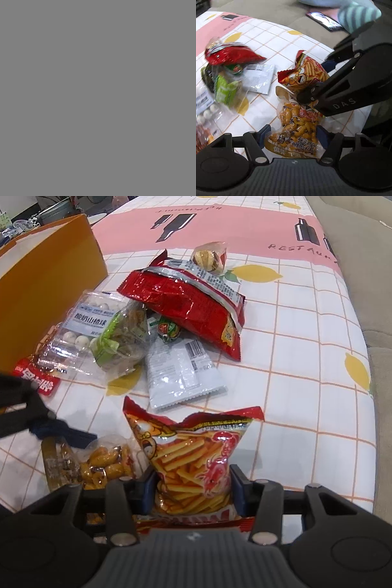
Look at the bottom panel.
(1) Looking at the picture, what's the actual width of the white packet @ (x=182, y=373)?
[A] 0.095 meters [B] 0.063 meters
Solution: [B] 0.063 meters
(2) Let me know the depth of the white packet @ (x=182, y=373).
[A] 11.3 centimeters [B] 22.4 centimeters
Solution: [B] 22.4 centimeters
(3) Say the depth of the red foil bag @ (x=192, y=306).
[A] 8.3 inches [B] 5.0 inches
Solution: [A] 8.3 inches
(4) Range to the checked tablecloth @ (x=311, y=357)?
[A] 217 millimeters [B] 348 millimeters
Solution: [A] 217 millimeters
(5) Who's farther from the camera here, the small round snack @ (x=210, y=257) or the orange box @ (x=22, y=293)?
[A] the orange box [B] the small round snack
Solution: [B] the small round snack
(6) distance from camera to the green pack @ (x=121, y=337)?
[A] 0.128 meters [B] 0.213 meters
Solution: [B] 0.213 meters
